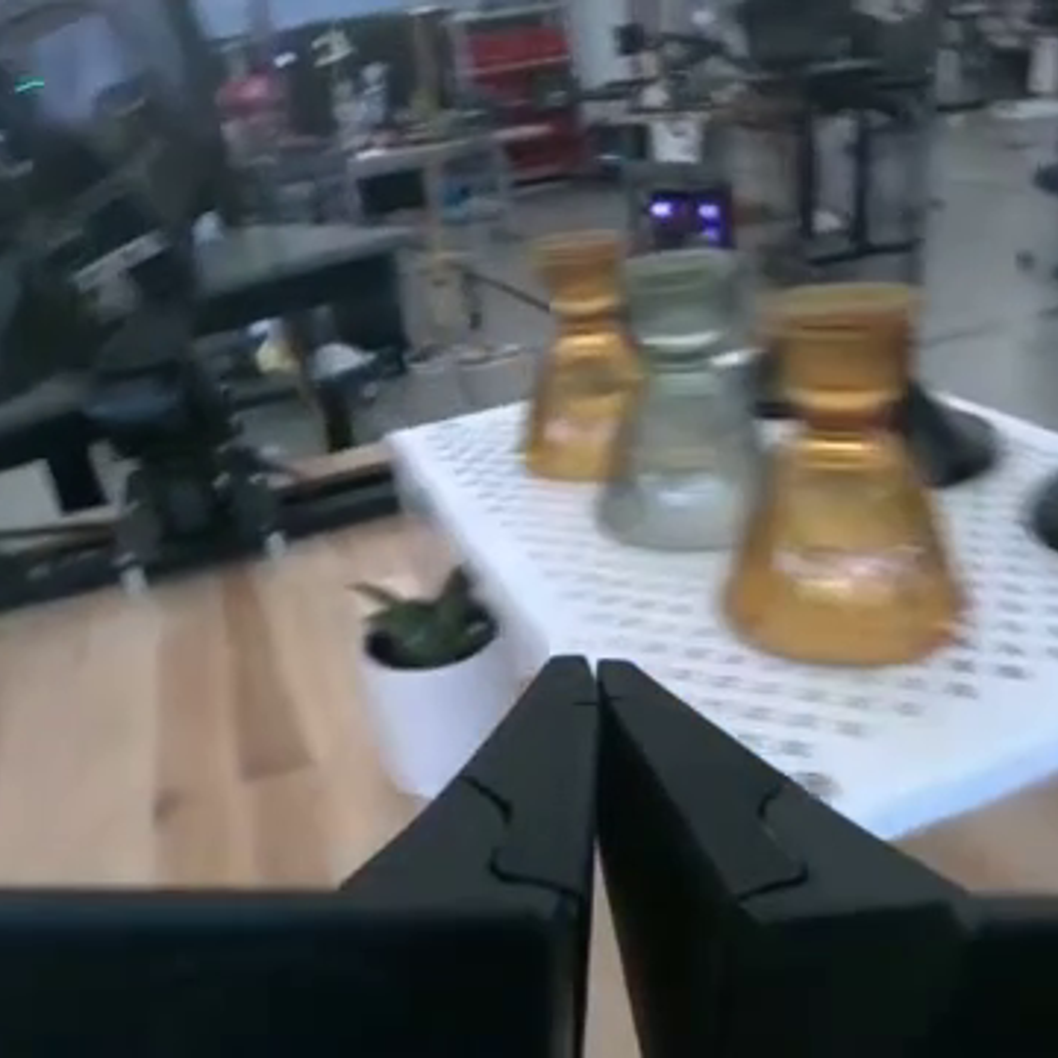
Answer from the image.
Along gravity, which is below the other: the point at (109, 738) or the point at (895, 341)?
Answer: The point at (109, 738)
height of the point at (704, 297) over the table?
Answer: Roughly 9.2 inches
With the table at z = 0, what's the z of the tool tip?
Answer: Roughly 9.6 inches
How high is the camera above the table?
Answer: Roughly 12.2 inches
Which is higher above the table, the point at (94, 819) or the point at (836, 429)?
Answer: The point at (836, 429)
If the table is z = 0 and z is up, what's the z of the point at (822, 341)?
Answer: Roughly 9.3 inches
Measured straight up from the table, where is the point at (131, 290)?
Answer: Roughly 9.1 inches
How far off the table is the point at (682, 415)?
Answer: Roughly 7.7 inches
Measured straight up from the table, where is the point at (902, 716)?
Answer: Roughly 6.2 inches
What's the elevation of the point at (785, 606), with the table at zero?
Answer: Roughly 6.7 inches
